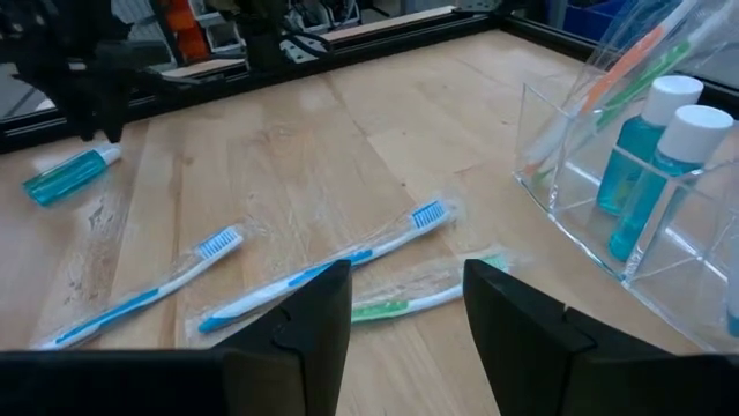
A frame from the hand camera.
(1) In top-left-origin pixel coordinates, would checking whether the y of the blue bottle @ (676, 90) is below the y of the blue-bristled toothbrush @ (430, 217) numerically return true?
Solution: Yes
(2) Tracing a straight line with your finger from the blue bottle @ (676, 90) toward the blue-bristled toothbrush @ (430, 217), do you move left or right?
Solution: Left
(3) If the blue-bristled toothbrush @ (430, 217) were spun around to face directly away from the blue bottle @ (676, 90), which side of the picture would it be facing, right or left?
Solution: Left
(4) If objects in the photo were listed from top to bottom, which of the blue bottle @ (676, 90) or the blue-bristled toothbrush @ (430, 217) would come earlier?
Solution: The blue bottle
